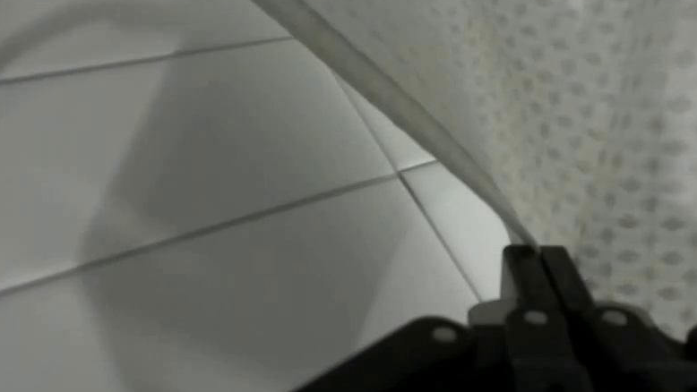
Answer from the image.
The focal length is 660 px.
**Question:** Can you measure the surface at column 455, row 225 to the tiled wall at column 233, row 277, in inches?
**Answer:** 3in

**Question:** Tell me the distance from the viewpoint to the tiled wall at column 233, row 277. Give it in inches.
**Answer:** 8in

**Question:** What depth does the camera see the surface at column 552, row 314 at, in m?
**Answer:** 0.13m

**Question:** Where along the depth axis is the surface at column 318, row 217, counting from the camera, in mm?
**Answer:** 230mm

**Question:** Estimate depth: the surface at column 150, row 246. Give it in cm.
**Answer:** 21cm

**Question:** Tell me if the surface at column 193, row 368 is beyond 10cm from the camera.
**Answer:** Yep

